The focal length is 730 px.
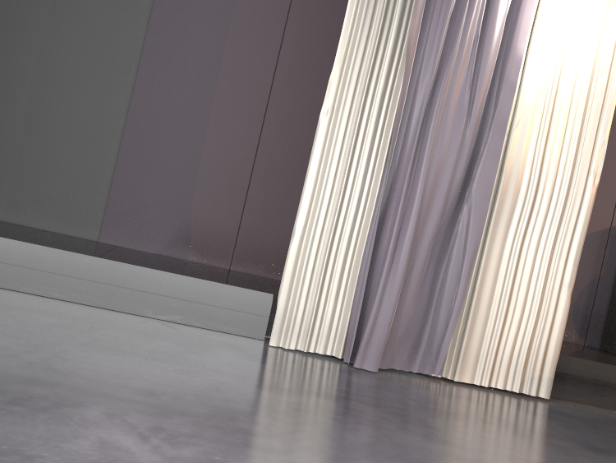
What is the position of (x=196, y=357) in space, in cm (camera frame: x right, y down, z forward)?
(-57, 64, 374)

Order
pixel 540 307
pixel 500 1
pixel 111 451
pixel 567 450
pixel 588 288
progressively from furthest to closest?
1. pixel 588 288
2. pixel 540 307
3. pixel 500 1
4. pixel 567 450
5. pixel 111 451

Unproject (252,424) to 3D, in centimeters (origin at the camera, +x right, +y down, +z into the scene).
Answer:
(-21, 74, 280)

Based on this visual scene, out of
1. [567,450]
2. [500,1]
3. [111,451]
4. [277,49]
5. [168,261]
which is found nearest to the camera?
[111,451]

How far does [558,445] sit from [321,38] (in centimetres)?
343

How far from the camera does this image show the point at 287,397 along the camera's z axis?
333 cm

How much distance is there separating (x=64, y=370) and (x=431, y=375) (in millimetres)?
2553

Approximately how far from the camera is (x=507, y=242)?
4.68 meters

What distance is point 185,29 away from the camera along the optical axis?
5455mm

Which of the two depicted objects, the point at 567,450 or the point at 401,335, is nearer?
the point at 567,450

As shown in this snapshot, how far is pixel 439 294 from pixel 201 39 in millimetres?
2621

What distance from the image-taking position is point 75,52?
5.38m

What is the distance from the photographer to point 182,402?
114 inches

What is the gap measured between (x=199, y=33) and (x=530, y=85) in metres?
2.46

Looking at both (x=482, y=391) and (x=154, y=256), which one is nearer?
(x=482, y=391)

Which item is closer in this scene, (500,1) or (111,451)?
(111,451)

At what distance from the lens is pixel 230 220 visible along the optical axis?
5.57 meters

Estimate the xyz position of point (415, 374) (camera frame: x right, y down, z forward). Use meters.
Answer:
(0.68, 0.91, 4.64)

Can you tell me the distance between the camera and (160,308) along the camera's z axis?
4.54 meters

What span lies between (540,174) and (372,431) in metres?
2.35

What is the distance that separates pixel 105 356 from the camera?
10.9ft

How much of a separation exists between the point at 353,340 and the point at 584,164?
6.28ft

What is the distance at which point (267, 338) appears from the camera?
4.64 metres
